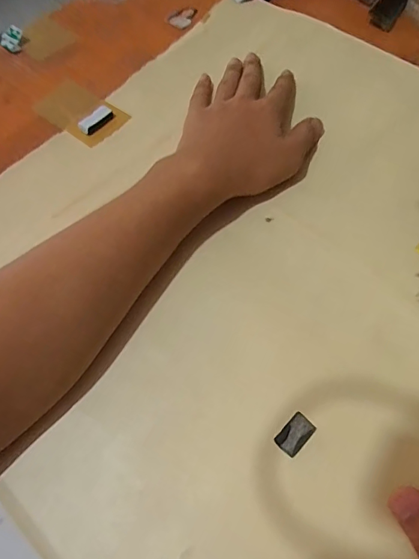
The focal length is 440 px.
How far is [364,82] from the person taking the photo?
401 millimetres

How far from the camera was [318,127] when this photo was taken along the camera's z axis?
0.373 meters

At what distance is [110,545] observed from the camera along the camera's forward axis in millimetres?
234

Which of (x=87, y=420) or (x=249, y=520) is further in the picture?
(x=87, y=420)

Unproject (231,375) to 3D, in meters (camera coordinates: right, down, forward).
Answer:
(0.014, 0.060, 0.279)

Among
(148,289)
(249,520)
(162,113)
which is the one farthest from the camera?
(162,113)

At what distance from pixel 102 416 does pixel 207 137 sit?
0.202 m

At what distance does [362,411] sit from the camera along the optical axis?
0.865ft

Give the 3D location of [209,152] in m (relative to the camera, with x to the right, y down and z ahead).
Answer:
(0.000, -0.087, 0.305)

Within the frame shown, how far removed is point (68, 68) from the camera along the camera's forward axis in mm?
432

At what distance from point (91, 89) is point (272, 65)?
6.88 inches

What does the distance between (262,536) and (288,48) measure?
1.353ft

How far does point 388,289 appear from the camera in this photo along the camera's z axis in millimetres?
306

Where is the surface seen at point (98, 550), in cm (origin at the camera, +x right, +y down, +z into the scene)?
(-5.8, 14.2, 23.3)

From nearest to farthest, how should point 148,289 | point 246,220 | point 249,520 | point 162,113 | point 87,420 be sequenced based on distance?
point 249,520, point 87,420, point 148,289, point 246,220, point 162,113

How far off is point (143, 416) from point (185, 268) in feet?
0.343

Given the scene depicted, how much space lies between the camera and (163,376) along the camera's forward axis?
0.280 meters

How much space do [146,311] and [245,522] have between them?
5.45 inches

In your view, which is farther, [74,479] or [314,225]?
[314,225]

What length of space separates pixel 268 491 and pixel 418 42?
1.435 ft

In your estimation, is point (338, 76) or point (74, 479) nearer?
point (74, 479)

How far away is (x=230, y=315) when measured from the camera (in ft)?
0.980

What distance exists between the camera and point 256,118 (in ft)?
1.114
